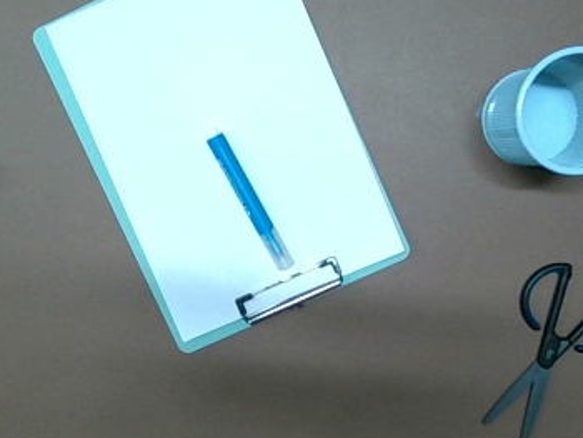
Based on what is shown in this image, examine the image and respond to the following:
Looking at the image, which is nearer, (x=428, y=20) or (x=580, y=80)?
(x=580, y=80)

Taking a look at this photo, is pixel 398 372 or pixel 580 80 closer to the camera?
pixel 580 80

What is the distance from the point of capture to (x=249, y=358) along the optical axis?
570 mm

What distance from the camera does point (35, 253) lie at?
0.569 metres

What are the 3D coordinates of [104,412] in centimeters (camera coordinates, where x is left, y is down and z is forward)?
(17.0, 17.5, 57.7)

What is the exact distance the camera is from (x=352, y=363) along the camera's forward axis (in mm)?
568

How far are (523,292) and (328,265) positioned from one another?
6.74 inches

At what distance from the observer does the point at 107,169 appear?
1.841 ft

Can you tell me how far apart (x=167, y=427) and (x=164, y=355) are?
2.62 inches

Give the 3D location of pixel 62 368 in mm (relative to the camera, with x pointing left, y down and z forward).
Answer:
(207, 135, 575)

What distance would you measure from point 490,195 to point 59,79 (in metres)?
0.384

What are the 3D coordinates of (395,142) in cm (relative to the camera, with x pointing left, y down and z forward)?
(-8.9, -6.5, 55.4)

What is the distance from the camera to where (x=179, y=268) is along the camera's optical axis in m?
0.564

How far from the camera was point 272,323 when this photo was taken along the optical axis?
56.8 centimetres

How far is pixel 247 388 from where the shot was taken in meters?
0.572

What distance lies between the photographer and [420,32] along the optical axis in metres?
0.547

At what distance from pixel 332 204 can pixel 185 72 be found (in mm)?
168

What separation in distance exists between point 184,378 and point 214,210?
0.504ft

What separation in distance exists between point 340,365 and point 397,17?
30.4 cm

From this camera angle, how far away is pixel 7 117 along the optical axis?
56.1 cm
